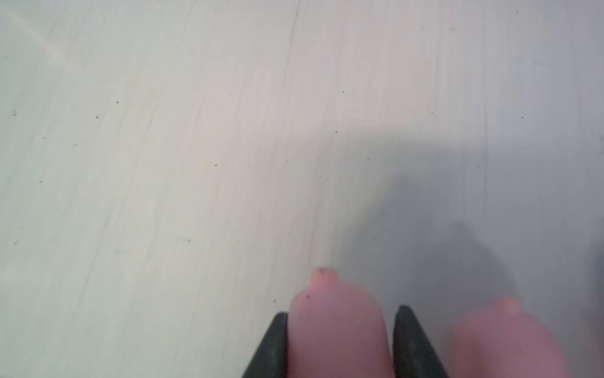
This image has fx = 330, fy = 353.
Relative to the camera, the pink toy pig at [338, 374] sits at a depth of 8 centimeters.
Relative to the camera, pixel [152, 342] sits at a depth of 13 centimeters.
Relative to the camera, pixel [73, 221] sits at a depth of 15 centimeters.
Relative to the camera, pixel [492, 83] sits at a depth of 13 centimeters.
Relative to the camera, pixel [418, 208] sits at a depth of 12 centimeters.
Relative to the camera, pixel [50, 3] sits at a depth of 18 centimeters.
